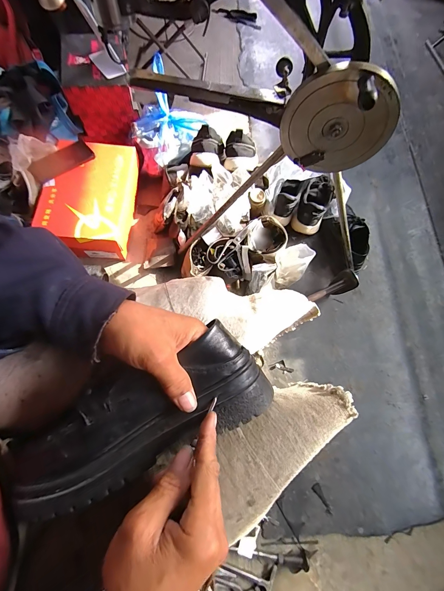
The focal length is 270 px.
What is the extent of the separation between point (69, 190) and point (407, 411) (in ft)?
3.39

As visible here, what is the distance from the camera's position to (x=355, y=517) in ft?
2.06

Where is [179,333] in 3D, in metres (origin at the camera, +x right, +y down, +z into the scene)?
(-0.040, 0.035, 0.256)

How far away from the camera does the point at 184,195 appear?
714 millimetres

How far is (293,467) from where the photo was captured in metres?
0.27

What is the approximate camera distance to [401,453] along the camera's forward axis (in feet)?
2.18

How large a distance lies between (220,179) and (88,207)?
0.35 meters

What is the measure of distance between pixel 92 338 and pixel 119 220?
52.1cm

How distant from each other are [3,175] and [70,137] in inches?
8.26

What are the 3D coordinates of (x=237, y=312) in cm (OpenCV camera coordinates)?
(2.0, 2.2, 35.4)

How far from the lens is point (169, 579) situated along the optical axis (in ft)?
0.58

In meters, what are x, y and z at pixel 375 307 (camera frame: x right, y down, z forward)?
(0.433, 0.033, 0.776)

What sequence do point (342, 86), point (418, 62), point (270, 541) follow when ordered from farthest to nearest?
point (418, 62) → point (270, 541) → point (342, 86)

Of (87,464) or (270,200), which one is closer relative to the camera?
(87,464)

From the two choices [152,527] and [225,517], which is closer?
[152,527]

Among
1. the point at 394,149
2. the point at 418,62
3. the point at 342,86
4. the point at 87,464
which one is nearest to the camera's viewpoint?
the point at 87,464

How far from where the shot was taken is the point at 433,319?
767 mm

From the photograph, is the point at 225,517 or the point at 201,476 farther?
the point at 225,517

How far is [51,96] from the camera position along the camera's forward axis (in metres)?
0.67

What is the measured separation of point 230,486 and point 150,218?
730 mm

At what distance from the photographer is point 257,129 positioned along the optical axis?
0.93 meters

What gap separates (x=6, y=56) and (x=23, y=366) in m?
1.03

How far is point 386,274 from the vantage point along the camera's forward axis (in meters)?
0.81
